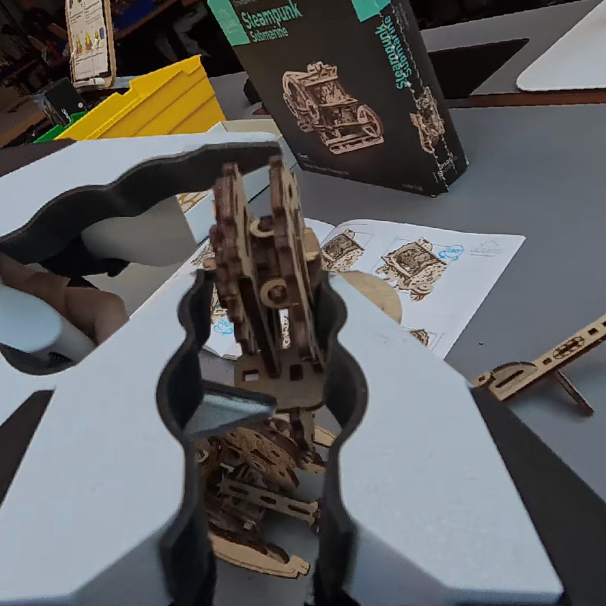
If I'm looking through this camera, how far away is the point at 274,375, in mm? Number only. 142
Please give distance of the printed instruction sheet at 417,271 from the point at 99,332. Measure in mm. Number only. 210
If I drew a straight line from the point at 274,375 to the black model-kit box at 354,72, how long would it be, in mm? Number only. 289
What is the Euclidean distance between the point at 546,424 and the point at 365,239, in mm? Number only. 191
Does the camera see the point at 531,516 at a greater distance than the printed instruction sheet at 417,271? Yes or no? no
